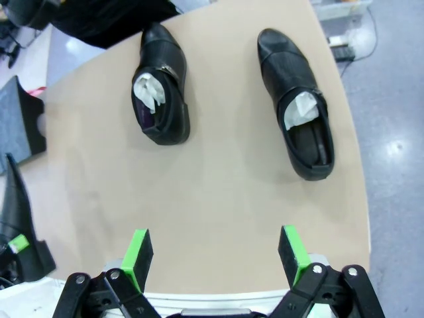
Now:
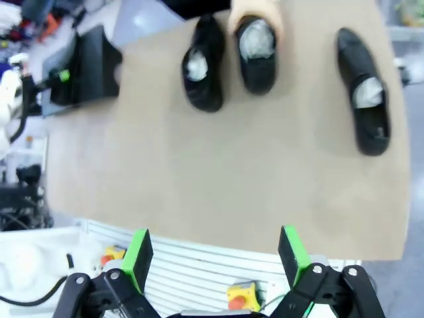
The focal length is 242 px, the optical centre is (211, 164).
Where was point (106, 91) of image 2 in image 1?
[33, 148]
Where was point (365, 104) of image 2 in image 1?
[299, 121]
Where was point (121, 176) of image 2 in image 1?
[68, 233]
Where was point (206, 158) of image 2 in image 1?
[140, 207]
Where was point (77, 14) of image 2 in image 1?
[11, 51]
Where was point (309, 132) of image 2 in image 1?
[241, 161]
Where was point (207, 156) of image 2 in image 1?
[140, 204]
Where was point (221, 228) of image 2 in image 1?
[173, 275]
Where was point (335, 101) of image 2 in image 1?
[266, 120]
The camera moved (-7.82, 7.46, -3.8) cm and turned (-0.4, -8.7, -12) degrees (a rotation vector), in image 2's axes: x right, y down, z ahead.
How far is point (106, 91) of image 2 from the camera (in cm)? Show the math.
Match in image 1: (33, 148)
Lens distortion: too large to triangulate
Depth by eye: about 64.6 cm
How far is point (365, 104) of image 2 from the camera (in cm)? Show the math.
Match in image 1: (299, 121)
Lens distortion: too large to triangulate
Depth by eye: about 36.1 cm
